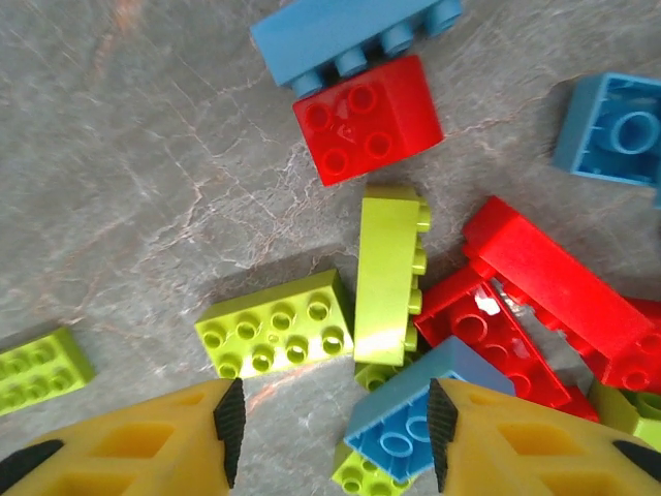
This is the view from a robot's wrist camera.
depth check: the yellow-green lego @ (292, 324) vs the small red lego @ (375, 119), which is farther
the yellow-green lego

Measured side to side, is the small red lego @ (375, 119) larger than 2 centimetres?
yes

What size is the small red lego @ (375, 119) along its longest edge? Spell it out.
five centimetres

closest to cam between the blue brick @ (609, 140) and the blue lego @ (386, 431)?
the blue brick

